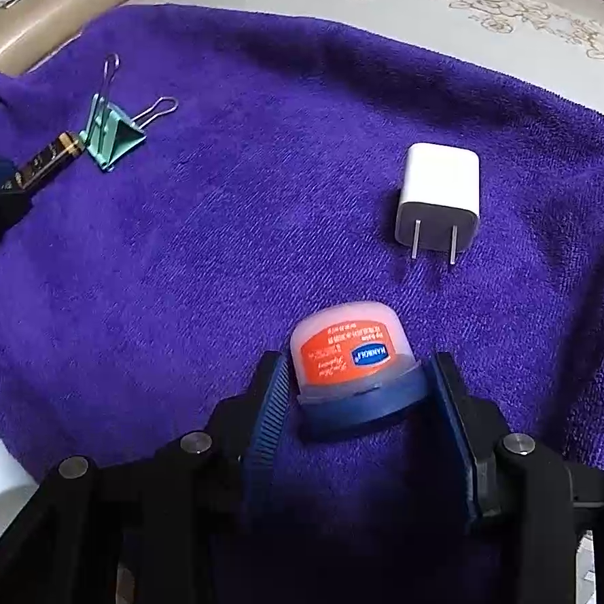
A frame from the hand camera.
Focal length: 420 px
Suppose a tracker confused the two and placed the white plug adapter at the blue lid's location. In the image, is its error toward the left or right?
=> Left
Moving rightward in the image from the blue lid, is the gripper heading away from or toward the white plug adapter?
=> Toward
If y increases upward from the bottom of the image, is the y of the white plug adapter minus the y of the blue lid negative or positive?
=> Positive
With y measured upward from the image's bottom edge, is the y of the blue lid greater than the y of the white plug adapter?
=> No
